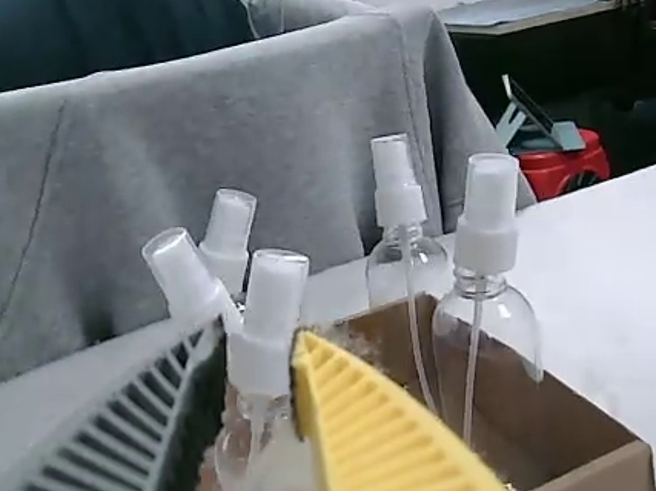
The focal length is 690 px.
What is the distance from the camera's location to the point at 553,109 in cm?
218.5

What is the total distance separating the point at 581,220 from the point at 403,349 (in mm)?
256

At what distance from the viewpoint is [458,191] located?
59.5cm

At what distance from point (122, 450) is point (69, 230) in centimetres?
38.0

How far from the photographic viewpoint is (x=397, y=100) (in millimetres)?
533

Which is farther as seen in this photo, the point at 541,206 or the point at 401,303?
the point at 541,206

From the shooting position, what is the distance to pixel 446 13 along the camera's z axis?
2367 mm

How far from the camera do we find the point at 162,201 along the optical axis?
1.517 feet

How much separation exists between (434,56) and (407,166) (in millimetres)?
248

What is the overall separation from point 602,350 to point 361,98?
0.238 m

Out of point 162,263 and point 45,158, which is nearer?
point 162,263

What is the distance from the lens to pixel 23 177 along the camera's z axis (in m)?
0.419

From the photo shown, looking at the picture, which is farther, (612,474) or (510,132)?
(510,132)

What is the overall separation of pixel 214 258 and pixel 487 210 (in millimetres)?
111

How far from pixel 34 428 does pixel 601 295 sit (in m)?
0.356

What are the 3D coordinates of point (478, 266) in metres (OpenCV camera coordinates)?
(0.061, 0.008, 0.289)

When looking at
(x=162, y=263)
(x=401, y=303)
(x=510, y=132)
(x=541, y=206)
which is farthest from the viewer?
(x=510, y=132)

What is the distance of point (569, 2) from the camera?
2.127m

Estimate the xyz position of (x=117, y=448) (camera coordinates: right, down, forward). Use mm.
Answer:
(-28, 27, 94)

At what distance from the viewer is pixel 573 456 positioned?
29.5 centimetres

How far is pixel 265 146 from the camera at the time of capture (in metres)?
0.482

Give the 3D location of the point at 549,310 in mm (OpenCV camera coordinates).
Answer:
(136, 40, 444)

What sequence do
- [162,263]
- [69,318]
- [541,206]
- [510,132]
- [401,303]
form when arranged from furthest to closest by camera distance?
[510,132]
[541,206]
[69,318]
[401,303]
[162,263]
